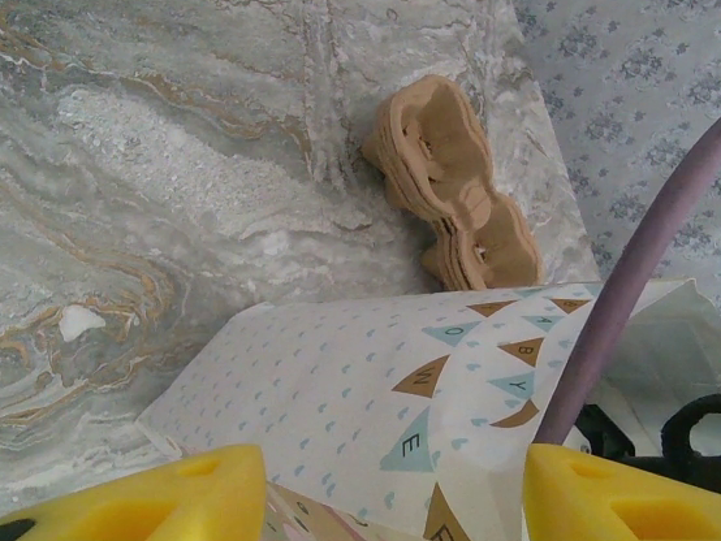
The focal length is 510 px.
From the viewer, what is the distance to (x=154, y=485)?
74mm

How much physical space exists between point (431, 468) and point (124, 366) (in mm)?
230

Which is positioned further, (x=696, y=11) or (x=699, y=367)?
(x=696, y=11)

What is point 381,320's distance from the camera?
0.20 m

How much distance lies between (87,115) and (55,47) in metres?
0.04

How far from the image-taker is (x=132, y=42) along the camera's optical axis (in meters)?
0.32

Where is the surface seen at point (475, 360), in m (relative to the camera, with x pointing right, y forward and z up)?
(0.033, 0.145, -0.026)

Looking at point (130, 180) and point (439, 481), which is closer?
point (439, 481)

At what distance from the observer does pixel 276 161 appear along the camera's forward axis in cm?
37.5

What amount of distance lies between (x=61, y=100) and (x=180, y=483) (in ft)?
0.94

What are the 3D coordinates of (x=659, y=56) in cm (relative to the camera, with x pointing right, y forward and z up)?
(36.2, 60.1, 26.0)

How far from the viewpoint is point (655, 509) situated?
0.07 m

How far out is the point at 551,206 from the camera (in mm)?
618

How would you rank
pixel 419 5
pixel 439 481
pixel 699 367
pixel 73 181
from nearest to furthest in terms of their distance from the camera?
pixel 439 481 < pixel 699 367 < pixel 73 181 < pixel 419 5

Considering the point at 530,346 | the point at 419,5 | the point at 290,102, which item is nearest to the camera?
the point at 530,346

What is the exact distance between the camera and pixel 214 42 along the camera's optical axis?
14.03 inches

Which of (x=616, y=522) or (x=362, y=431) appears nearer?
(x=616, y=522)

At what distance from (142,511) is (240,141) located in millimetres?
316

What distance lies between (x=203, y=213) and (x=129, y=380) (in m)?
0.11

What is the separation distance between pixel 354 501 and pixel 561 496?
71mm

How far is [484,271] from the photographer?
1.514ft

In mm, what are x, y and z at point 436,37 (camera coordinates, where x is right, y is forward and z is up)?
(78, 516, 237)

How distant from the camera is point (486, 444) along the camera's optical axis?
0.11 metres
